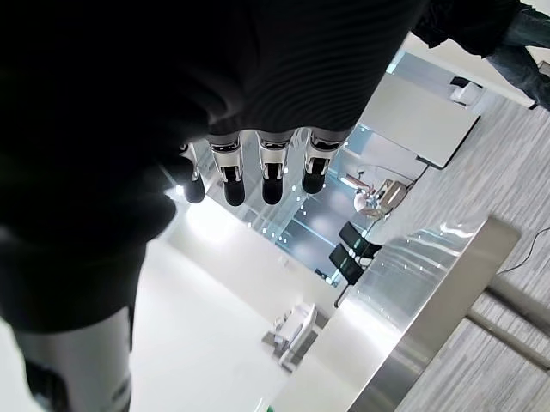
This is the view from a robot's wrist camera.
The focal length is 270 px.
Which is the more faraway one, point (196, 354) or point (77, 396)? Point (196, 354)
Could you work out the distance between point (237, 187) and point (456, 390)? Approx. 172.6 centimeters
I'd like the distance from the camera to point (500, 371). Approx. 116.6 centimeters
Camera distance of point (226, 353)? Approx. 162.6 centimeters
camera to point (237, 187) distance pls Approx. 17.8 centimeters
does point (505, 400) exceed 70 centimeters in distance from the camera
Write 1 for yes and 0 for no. 1
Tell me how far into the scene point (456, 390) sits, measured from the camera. Approx. 132.0 centimeters
